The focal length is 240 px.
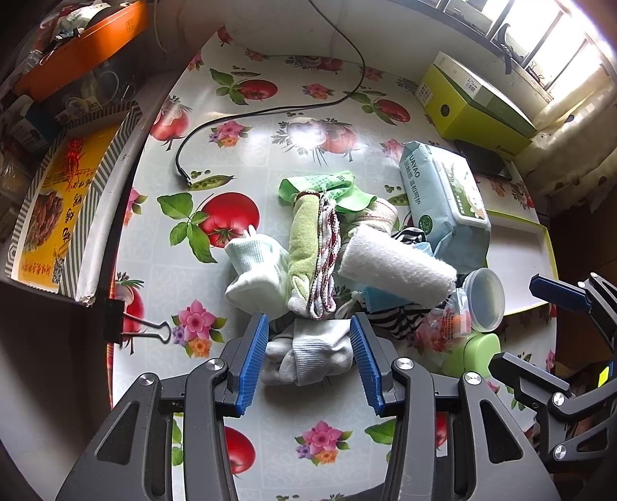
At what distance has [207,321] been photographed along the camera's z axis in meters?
0.216

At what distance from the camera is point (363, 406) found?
210 mm

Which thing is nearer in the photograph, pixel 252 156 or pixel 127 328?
pixel 127 328

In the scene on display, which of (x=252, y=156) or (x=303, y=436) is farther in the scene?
(x=252, y=156)

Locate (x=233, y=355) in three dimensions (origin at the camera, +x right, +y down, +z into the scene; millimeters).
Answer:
(-29, 38, 85)

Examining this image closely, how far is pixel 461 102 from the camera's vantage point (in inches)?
10.97

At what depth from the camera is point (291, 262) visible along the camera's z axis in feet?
0.643

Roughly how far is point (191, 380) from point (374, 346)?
0.235 feet

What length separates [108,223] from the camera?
0.778 feet

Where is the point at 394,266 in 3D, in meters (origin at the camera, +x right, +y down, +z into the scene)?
(0.073, 0.007, 0.188)

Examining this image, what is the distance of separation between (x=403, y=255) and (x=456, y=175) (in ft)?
0.497

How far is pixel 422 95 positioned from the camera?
370mm

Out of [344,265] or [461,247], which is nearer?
[344,265]

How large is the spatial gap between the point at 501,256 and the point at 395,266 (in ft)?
0.875

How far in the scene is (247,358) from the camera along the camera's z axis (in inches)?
3.33

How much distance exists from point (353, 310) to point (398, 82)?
508mm

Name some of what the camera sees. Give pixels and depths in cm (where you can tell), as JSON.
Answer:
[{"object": "binder clip", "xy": [135, 331], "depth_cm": 19.8}, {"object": "pale mint sock", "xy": [256, 265], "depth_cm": 19.4}, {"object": "beaded string", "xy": [328, 262]}, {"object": "white rolled cloth", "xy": [397, 265], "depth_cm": 18.8}, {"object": "black cable", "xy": [269, 110]}, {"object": "green towel roll", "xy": [304, 246], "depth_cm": 19.6}]

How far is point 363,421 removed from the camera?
20.4 centimetres
